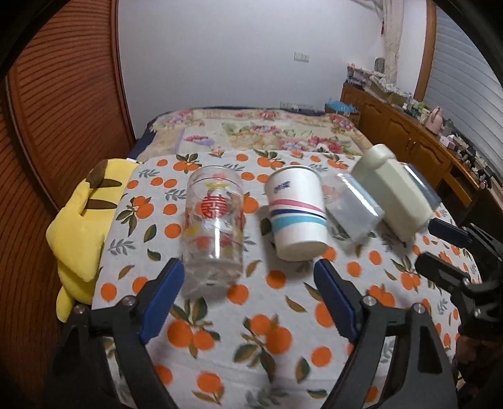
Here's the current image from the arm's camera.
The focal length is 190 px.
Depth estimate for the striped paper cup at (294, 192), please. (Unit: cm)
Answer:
18.5 centimeters
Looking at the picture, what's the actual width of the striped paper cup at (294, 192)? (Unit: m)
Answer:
0.056 meters
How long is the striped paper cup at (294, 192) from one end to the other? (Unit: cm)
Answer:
9.9 centimeters
